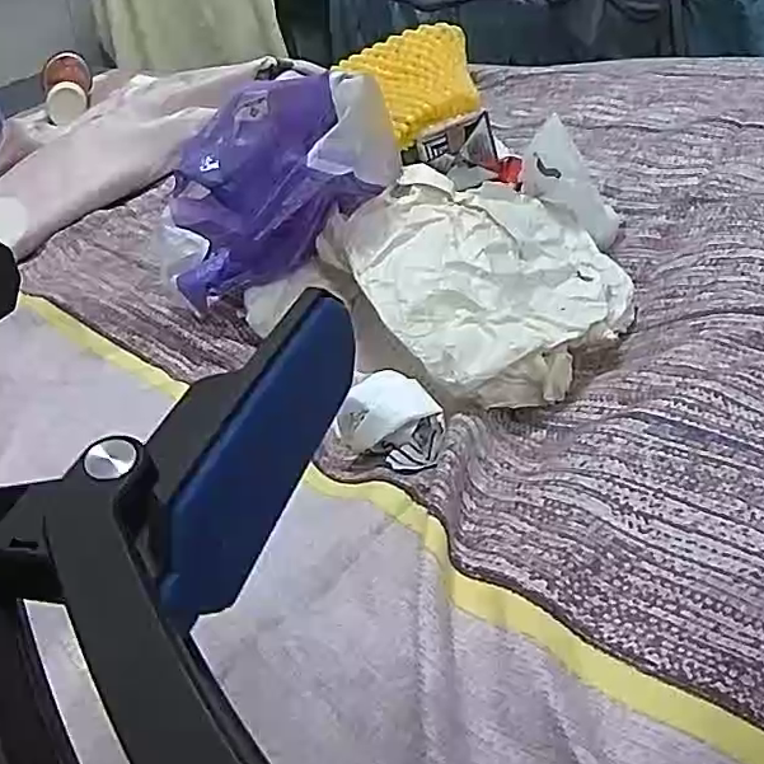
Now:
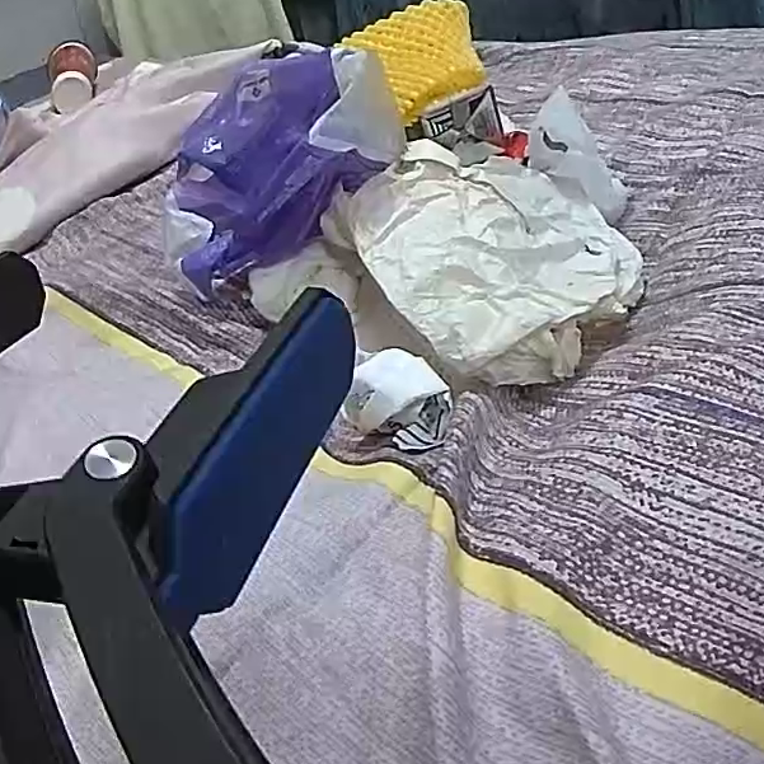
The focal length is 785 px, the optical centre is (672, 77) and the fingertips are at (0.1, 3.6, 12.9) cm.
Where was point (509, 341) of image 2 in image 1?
[500, 365]
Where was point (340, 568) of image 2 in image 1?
[332, 585]
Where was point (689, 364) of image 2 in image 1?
[678, 390]
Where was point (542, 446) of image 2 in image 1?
[532, 469]
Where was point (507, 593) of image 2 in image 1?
[498, 610]
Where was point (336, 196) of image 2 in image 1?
[331, 218]
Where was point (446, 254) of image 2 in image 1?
[441, 278]
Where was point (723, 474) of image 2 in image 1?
[710, 499]
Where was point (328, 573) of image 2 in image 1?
[321, 590]
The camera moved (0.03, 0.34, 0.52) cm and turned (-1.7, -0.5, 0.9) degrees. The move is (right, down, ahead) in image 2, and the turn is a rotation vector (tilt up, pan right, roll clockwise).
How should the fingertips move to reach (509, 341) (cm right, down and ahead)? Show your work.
Same point in image 1: (500, 365)
Lens distortion: too large to triangulate
Depth by eye ~ 27.0 cm
Right of the camera ~ -5.9 cm
Down from the camera ~ 9.6 cm
From the fingertips = (right, down, depth) - fingertips = (-5.9, 9.6, 27.0) - (0.1, 3.6, 12.9) = (-6.0, 6.0, 14.1) cm
Would the fingertips close on that exact spot? no
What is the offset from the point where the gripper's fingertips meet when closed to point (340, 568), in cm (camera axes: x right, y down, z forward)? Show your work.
Same point in image 1: (332, 585)
Lens distortion: too large to triangulate
Depth by eye ~ 17.1 cm
Right of the camera ~ -9.2 cm
Down from the camera ~ 13.6 cm
From the fingertips = (right, down, depth) - fingertips = (-9.2, 13.6, 17.1) - (0.1, 3.6, 12.9) = (-9.3, 10.0, 4.2) cm
Would the fingertips close on that exact spot? no
